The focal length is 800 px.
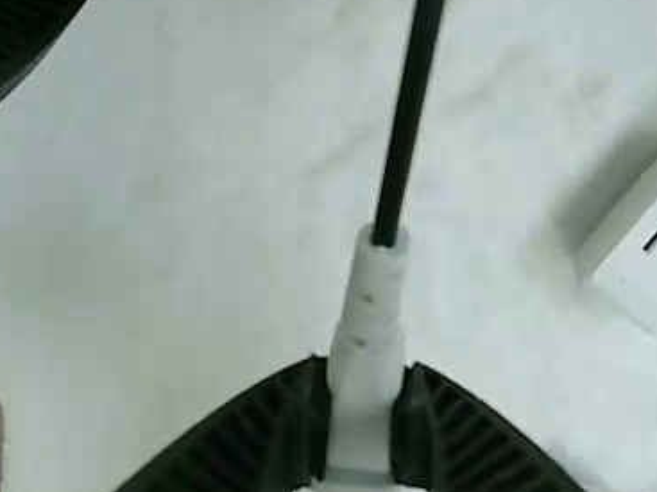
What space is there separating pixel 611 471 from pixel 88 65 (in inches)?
7.49

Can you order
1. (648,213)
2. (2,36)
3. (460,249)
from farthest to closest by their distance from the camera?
(460,249), (648,213), (2,36)

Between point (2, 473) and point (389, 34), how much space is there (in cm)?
17.5

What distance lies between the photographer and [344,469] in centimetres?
12.6

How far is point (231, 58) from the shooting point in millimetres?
223

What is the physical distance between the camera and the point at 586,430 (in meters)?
0.235

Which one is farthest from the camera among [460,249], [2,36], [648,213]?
[460,249]

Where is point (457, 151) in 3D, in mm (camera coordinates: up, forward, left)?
(26, 222, -35)

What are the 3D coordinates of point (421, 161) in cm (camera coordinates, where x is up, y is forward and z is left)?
(2.3, 22.3, -2.6)

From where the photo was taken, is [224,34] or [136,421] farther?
[136,421]

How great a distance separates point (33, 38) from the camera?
16.6 cm

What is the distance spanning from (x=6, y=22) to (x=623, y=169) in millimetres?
154

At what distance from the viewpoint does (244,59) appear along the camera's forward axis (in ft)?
0.730

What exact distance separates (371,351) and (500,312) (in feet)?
0.382

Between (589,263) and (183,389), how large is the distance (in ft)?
0.406

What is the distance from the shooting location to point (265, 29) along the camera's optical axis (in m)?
0.220

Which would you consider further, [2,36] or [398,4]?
[398,4]

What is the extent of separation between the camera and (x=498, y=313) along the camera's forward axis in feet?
0.755

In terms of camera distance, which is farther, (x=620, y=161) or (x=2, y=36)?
(x=620, y=161)

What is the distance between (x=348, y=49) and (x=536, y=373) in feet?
0.350

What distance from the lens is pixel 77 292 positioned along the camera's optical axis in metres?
0.241

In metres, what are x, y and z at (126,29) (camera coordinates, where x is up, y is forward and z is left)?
(0.057, 0.224, 0.053)

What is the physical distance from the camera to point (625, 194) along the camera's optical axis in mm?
216
